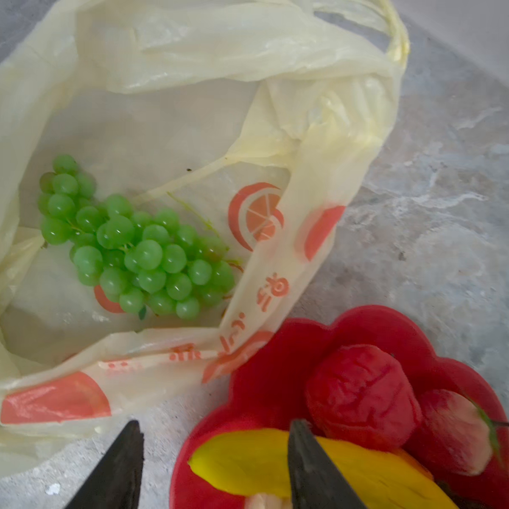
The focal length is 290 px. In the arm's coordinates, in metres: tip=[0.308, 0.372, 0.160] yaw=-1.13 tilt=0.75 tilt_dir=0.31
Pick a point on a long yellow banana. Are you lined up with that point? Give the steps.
Long yellow banana: at (240, 460)
Going straight down, the gripper lands at: (194, 387)
Gap right in the picture ≈ 0.023 m
Gap up in the picture ≈ -0.027 m
Picture right, in the arm's axes = (cos(yaw), sin(yaw)) = (cos(-1.13), sin(-1.13)) = (0.427, -0.904)
Picture up, in the arm's axes = (-sin(yaw), cos(yaw)) = (0.904, 0.427)
Move = gap right × picture right + gap up × picture up = 0.023 × (0.427, -0.904) + (-0.027) × (0.904, 0.427) = (-0.015, -0.032) m
Target = tip + move = (0.308, 0.372) + (-0.015, -0.032) = (0.293, 0.340) m
Length of the move = √((-0.015)² + (-0.032)²) = 0.035 m
Lined up (within 0.02 m)? 0.035 ≥ 0.02, so no
